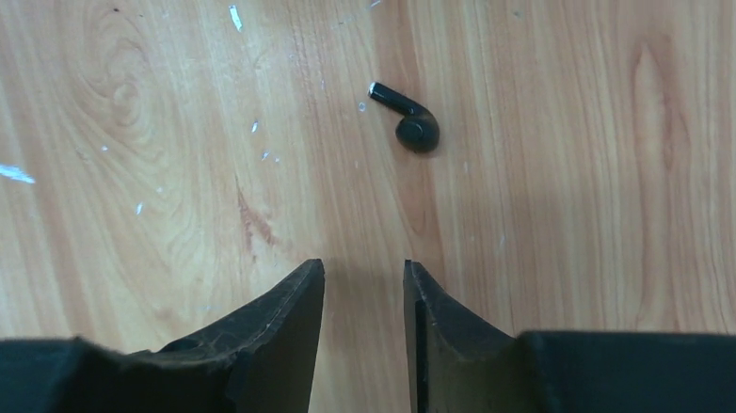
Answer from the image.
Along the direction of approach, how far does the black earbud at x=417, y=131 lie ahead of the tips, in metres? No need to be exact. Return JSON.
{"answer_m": 0.04}

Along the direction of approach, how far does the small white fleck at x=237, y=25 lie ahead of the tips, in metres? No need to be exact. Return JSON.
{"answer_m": 0.06}

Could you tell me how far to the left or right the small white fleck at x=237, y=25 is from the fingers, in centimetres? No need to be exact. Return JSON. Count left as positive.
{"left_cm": 4}

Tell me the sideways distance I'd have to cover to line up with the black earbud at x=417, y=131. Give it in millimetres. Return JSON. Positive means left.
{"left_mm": -21}

